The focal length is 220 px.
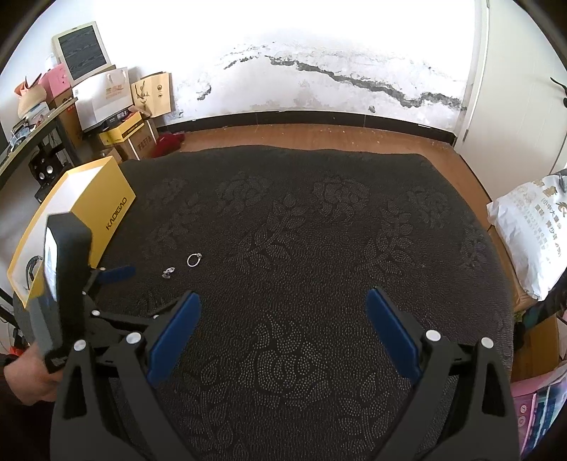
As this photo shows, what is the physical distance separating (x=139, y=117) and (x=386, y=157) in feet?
4.97

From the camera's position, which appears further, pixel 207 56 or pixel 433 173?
pixel 207 56

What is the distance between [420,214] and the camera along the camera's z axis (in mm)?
299

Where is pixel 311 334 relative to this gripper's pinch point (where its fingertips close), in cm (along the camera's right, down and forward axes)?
(2.7, 7.0, 8.0)

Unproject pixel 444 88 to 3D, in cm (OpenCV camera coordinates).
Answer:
(115.4, -104.7, 98.1)

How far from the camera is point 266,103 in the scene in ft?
4.42

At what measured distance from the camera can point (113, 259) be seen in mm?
277

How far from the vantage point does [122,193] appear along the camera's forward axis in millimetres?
323

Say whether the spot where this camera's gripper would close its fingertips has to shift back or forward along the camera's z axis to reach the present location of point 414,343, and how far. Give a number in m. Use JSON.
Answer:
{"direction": "back", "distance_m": 0.065}

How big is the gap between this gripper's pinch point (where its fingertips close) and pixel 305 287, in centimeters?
11.8

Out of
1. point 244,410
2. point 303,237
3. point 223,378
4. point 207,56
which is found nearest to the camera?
point 244,410

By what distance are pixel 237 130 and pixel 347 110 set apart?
0.81 m

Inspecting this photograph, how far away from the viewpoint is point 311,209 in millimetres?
316

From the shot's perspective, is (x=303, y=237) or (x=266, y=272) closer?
(x=266, y=272)

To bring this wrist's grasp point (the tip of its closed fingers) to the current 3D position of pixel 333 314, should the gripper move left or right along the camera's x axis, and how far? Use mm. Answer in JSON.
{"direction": "right", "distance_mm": 52}

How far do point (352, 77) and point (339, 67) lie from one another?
0.379ft

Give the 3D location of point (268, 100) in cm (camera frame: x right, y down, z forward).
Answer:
(-12.0, -93.0, 133.2)

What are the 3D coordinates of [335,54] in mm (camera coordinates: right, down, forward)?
(322, -1141, 1012)

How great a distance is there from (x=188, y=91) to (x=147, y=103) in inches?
12.85

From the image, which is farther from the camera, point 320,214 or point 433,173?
point 433,173

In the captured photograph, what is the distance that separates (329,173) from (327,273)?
0.19 m

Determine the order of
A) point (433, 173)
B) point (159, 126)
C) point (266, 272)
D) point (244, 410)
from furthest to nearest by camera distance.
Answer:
1. point (159, 126)
2. point (433, 173)
3. point (266, 272)
4. point (244, 410)

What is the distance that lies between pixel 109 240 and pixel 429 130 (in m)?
1.92

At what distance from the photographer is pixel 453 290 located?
0.710ft

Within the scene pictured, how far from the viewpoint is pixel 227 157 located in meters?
0.42

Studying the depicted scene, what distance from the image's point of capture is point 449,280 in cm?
22.6

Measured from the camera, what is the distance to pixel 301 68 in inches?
44.25
